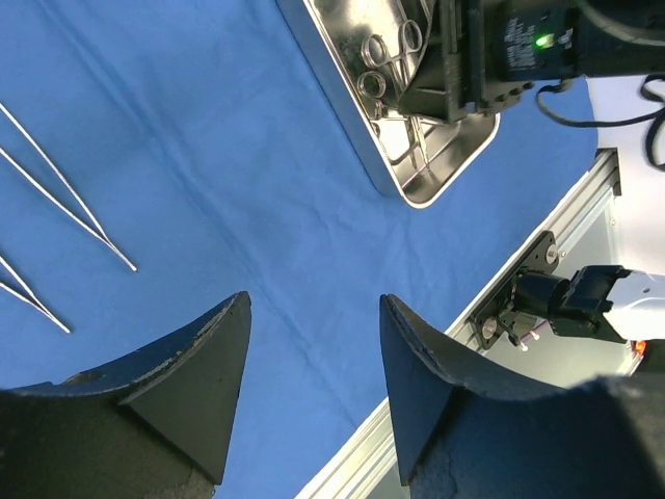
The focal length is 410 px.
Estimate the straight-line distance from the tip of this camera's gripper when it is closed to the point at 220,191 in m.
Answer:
0.198

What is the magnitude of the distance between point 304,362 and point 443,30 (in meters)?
0.304

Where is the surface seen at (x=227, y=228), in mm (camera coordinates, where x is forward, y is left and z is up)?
(326, 82, 21)

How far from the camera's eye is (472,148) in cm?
42.2

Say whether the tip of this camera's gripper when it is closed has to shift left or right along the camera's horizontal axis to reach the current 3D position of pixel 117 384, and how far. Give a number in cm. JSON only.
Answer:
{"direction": "left", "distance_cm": 3.1}

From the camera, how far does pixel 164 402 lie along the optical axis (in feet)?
0.240

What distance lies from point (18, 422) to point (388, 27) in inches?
16.18

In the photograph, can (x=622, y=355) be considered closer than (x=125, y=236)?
No

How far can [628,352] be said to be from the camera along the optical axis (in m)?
0.894

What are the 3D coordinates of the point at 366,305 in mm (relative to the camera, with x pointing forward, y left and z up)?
(426, -37, -53)

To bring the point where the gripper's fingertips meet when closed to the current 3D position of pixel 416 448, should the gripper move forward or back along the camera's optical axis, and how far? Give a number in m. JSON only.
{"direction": "back", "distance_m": 0.061}

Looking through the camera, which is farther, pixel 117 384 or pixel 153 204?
pixel 153 204

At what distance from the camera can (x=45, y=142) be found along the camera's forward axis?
0.251 metres

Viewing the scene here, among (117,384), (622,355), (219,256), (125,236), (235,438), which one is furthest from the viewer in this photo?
(622,355)

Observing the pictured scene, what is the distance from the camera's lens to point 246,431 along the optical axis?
14.78 inches

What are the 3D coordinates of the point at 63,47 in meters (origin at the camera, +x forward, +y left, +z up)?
(0.247, 0.163, 0.126)

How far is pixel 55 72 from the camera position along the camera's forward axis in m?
0.247

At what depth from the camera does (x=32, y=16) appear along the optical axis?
0.775ft

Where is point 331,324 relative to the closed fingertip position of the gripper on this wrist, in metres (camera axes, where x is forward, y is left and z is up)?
(0.257, -0.007, -0.053)

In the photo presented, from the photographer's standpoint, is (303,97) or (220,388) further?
(303,97)

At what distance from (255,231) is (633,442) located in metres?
0.323

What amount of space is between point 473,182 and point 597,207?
0.341 m

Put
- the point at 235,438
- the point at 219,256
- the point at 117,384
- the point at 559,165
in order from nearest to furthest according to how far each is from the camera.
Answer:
the point at 117,384
the point at 219,256
the point at 235,438
the point at 559,165

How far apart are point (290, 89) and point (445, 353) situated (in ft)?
0.970

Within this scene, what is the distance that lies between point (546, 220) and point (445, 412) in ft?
2.001

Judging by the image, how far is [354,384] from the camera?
0.441 meters

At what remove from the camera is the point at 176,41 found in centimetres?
28.0
